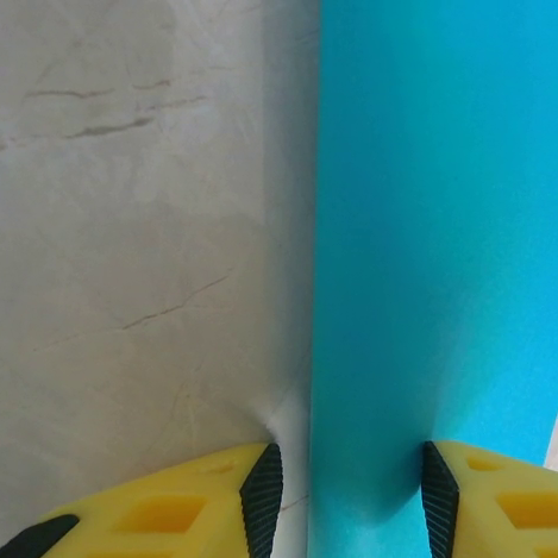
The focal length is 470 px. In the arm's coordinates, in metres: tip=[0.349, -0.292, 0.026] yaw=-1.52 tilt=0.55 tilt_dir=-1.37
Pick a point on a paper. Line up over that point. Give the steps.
Paper: pixel (482, 238)
Where the gripper would land: (341, 456)
Error right in the image ≈ 0.032 m
Error up in the image ≈ 0.041 m
Image right, in the arm's axes = (cos(yaw), sin(yaw)) = (cos(-1.52), sin(-1.52)) = (0.051, -0.999)
Image up, in the arm's axes = (-sin(yaw), cos(yaw)) = (0.999, 0.051)
Move = error right × image right + error up × image up = 0.032 × (0.051, -0.999) + 0.041 × (0.999, 0.051) = (0.043, -0.030) m
Target = tip + move = (0.349, -0.292) + (0.043, -0.030) = (0.392, -0.322) m
Length of the move = √(0.043² + (-0.030)²) = 0.052 m
Lined up to begin with (within 0.02 m)? 0.052 ≥ 0.02, so no
